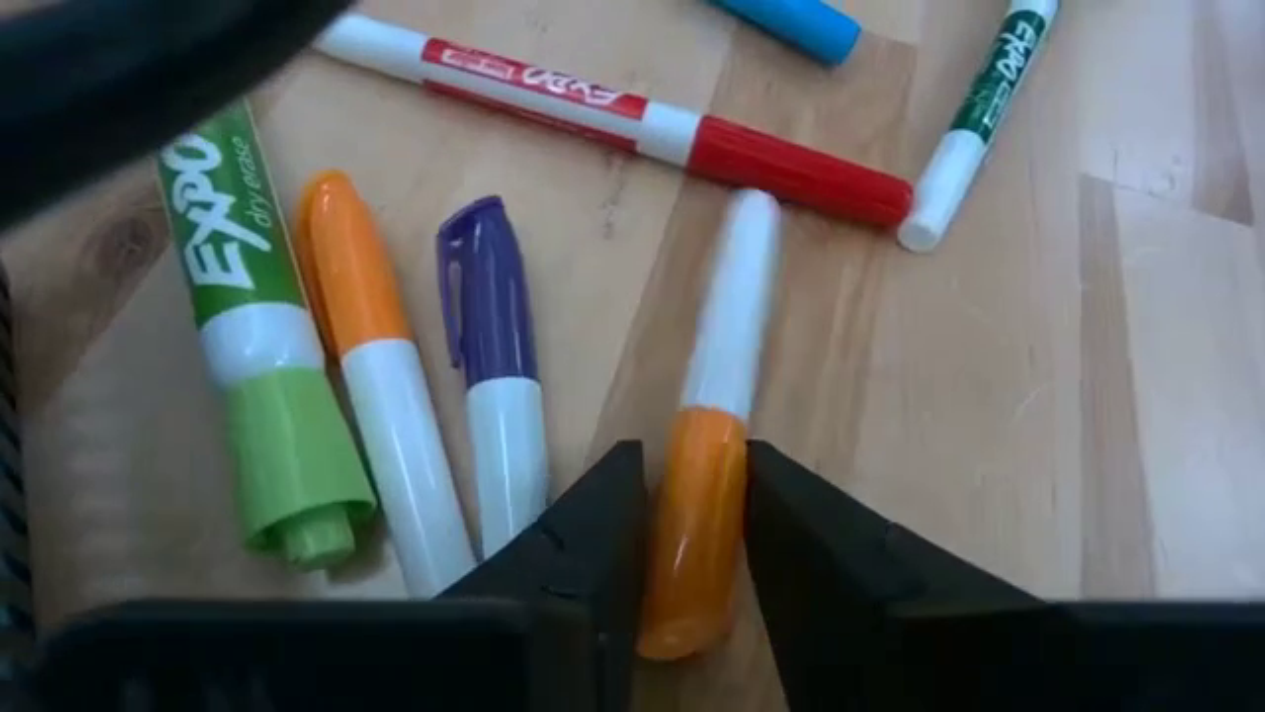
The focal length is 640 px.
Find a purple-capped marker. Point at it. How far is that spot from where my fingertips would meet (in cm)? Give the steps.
Where the fingertips would meet: at (695, 474), depth ~ 11.0 cm
Purple-capped marker: at (489, 329), depth ~ 10.7 cm
Forward = object depth - fingertip depth = 10.7 - 11.0 = -0.3 cm
Right of the fingertips ~ -3.5 cm
Down from the fingertips ~ -2.5 cm
Total distance = sqrt(forward**2 + right**2 + down**2) = sqrt((-0.3)**2 + (-3.5)**2 + (-2.5)**2) = 4.3 cm
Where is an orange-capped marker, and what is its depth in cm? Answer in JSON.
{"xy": [696, 534], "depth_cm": 9.4}
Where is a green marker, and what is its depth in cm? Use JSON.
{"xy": [305, 495], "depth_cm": 8.8}
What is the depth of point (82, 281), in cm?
11.2
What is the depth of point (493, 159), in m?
0.133
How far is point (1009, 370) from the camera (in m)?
0.128
